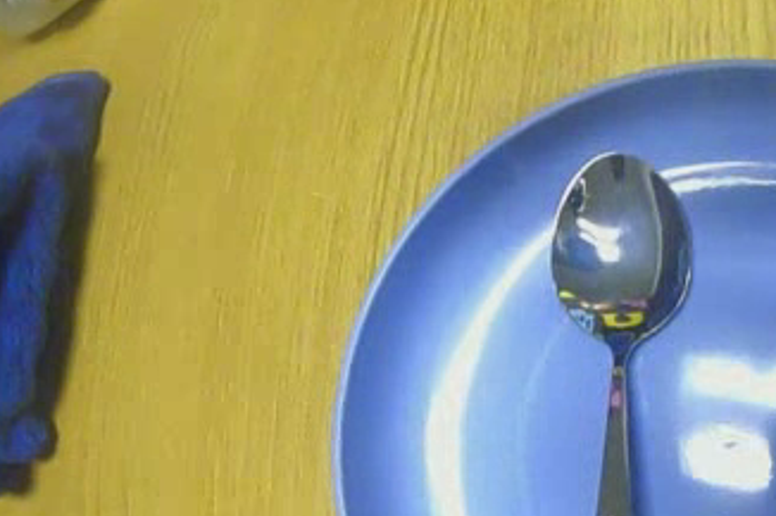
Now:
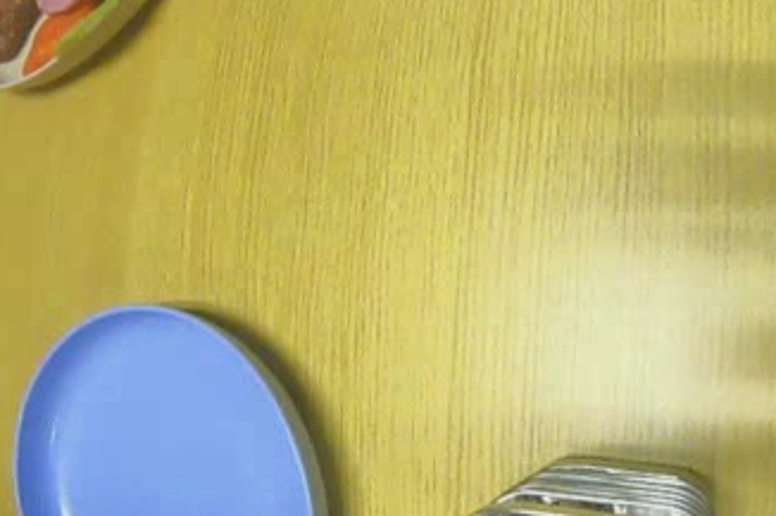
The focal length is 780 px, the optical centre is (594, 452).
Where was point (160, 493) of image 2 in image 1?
[681, 439]
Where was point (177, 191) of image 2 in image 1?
out of view
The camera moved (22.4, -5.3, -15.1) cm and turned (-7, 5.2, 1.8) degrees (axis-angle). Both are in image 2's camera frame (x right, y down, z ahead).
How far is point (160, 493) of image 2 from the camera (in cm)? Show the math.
Same point in image 1: (681, 439)
Lens distortion: too large to triangulate
Depth by eye ~ 35.4 cm
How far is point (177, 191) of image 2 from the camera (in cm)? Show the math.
Same point in image 1: out of view, so can't triangulate
Depth by eye ~ 33.2 cm
